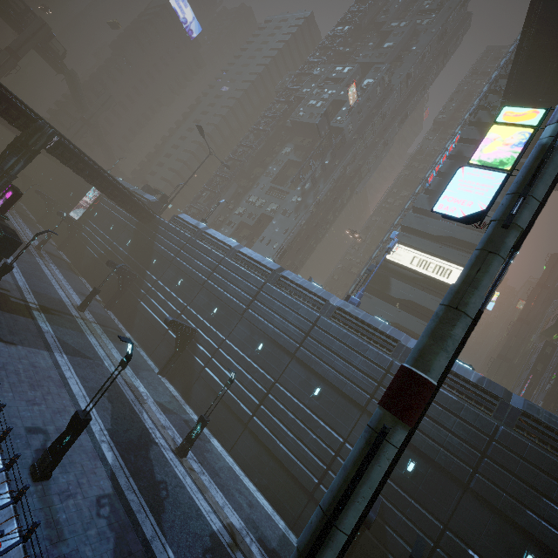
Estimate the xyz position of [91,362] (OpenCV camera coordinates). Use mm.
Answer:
(-12851, 5722, 19172)

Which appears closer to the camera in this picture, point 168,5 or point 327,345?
point 327,345

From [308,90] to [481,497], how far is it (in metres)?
62.6

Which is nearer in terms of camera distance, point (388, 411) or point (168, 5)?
point (388, 411)

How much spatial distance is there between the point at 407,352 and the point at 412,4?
76305 mm

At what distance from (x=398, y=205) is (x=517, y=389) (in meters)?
43.7

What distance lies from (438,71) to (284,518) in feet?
260

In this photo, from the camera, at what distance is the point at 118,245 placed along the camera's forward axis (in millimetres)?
36625

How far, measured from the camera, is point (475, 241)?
30734 millimetres

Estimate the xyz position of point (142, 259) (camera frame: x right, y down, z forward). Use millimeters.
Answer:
(-16277, -2340, 33281)

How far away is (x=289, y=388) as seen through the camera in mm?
20281

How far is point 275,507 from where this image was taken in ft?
57.3

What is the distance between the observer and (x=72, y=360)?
17.9 meters

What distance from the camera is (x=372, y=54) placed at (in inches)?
2119

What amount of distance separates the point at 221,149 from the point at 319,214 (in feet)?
121

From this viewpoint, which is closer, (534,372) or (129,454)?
(129,454)

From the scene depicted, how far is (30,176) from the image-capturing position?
60.2 metres

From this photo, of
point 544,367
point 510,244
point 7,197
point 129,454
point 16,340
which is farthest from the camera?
point 544,367

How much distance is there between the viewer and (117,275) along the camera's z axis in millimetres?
33594

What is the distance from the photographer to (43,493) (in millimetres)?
9602

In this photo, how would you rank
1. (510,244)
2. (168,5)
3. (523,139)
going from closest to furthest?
(510,244) → (523,139) → (168,5)

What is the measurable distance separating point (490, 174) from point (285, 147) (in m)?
51.2

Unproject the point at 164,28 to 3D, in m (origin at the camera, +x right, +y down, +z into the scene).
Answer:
(-32.00, -69.97, 77.88)
